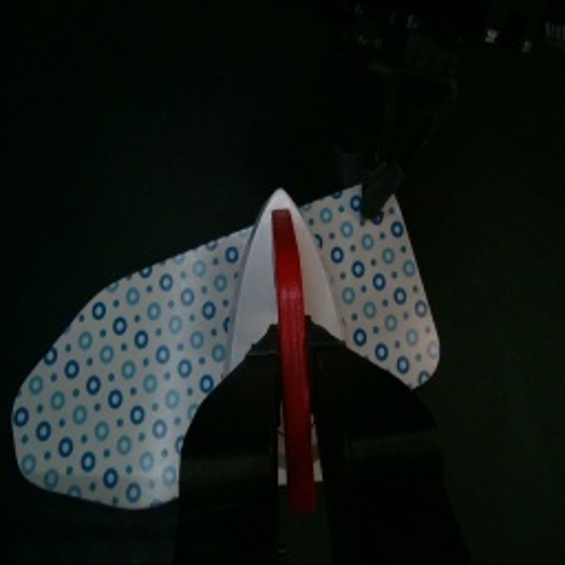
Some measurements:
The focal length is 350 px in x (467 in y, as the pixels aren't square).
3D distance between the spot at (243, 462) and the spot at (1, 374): 25.0 centimeters
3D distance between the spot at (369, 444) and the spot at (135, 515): 21.4 centimeters
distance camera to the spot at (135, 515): 22.8 centimeters
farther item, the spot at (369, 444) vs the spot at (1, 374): the spot at (1, 374)
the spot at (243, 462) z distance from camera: 7.2 centimeters
